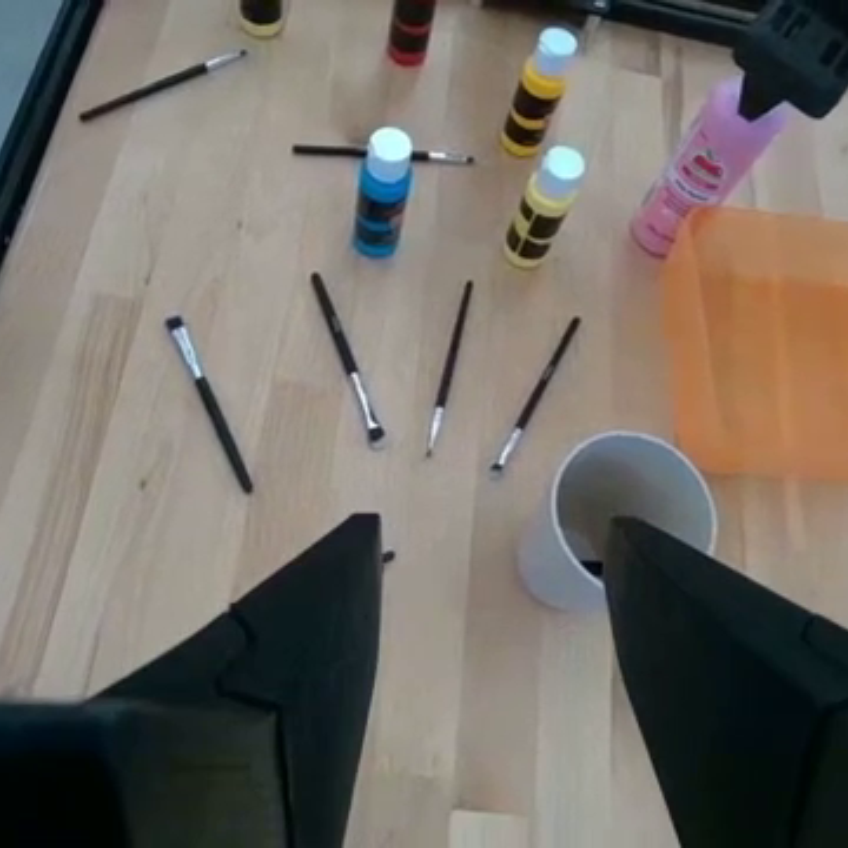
How far am I from the cup, measured at the fingertips (centimetres)? -> 32.8 cm
